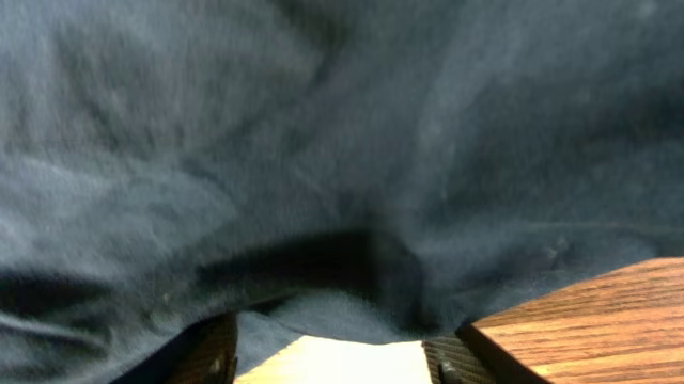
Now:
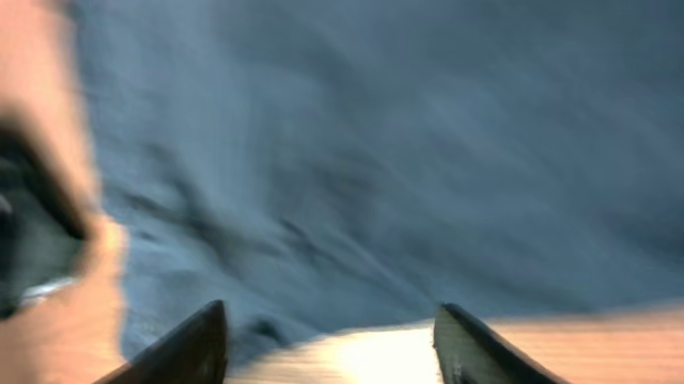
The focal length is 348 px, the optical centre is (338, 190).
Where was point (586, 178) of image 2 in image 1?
[463, 125]
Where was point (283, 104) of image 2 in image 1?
out of view
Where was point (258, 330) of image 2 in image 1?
out of view
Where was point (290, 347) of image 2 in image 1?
out of view
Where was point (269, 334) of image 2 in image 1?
out of view
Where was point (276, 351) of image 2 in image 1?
out of view
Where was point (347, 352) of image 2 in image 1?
out of view
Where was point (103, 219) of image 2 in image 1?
out of view
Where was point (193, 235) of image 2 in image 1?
out of view
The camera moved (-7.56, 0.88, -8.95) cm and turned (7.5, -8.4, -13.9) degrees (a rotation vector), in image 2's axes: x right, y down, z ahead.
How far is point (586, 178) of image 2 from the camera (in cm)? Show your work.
In image 1: (463, 125)
Lens distortion: small
With the camera's turn undone = (463, 125) rotated by (-7.5, 8.4, 13.9) degrees = (530, 208)
Shift in x = 530 - 586 = -56 px
Pixels from centre = 530 - 338 = 192 px
Depth = (focal length * move right - pixels from centre * move ahead) / shift = (348 * (-7.56) - 192 * (-8.95)) / (-56) = (-2630.88 - (-1718.4)) / (-56) = -912.48 / (-56) = 16.3 cm
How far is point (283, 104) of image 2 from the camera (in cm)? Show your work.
In image 1: out of view, so can't triangulate
Estimated depth ≈ 23.8 cm
